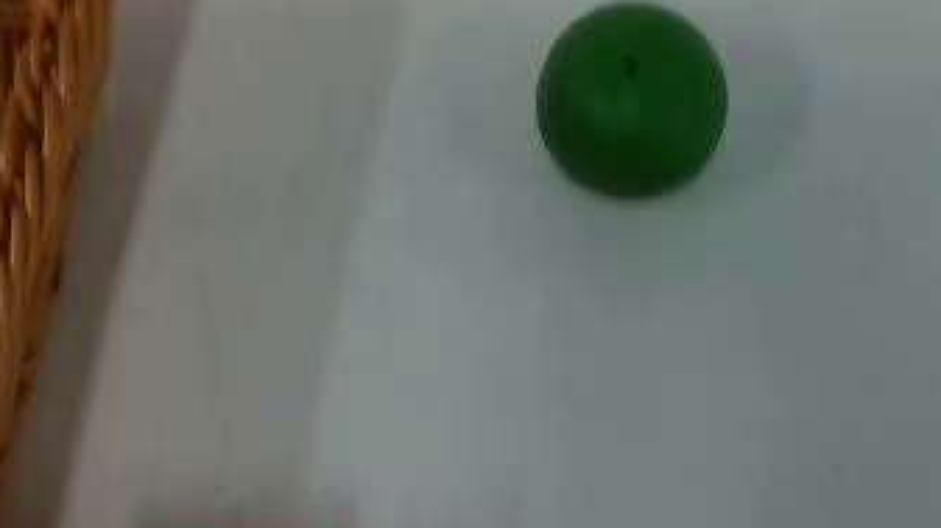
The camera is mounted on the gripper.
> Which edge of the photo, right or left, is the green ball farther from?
Left
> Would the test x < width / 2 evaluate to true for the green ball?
No
